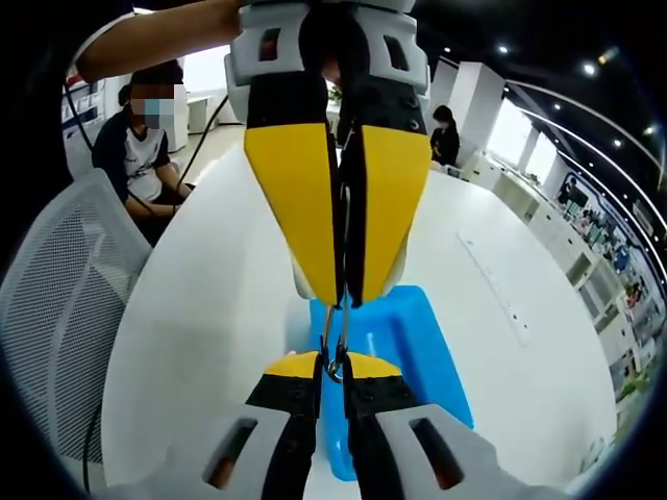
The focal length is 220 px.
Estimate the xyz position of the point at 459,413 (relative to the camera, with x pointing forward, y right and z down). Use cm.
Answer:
(13.3, 10.8, 13.9)

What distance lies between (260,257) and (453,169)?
86.91 inches

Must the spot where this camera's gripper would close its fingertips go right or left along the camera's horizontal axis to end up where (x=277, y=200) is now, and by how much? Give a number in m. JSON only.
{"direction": "left", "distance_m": 0.017}

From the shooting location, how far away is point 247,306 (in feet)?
0.737

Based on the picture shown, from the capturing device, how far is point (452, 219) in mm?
501

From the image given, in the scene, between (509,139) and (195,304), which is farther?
(509,139)

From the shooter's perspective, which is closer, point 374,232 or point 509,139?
point 374,232

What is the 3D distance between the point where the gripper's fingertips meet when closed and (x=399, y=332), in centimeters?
13.1

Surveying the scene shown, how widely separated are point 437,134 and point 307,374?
2412 millimetres

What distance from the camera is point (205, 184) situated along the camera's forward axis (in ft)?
1.298

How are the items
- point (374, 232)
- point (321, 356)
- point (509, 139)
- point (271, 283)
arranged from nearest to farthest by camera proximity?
1. point (374, 232)
2. point (321, 356)
3. point (271, 283)
4. point (509, 139)

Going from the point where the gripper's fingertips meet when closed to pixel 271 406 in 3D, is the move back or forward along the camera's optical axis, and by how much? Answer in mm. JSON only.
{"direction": "back", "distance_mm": 67}

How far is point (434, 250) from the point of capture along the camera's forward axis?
378mm

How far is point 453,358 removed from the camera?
0.221 meters

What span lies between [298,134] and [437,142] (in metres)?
2.404

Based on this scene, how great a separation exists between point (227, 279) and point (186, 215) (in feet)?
0.578

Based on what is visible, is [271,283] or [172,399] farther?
[271,283]

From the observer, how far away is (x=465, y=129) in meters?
3.006

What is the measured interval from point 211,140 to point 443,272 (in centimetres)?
374.4

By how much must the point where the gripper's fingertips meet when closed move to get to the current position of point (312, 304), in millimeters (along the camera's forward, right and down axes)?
(63, -25, -18)

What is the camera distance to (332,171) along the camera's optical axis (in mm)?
50

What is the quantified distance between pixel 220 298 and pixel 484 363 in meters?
0.342

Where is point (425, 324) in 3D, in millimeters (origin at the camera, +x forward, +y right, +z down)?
(205, 92, 72)

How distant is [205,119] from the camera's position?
9.201 ft

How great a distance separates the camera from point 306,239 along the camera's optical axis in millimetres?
52

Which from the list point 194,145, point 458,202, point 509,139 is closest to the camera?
point 458,202

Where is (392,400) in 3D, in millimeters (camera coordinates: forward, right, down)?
(63, 20, 51)
